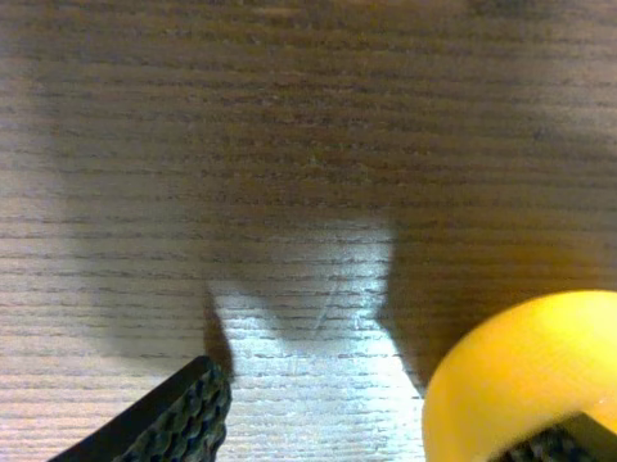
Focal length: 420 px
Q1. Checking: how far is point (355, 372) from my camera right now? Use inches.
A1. 4.0 in

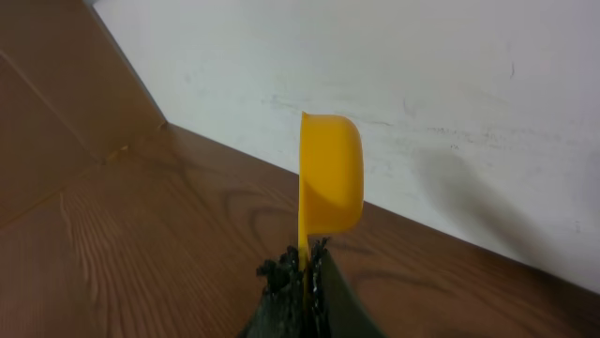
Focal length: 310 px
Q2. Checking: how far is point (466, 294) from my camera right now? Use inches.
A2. 11.6 in

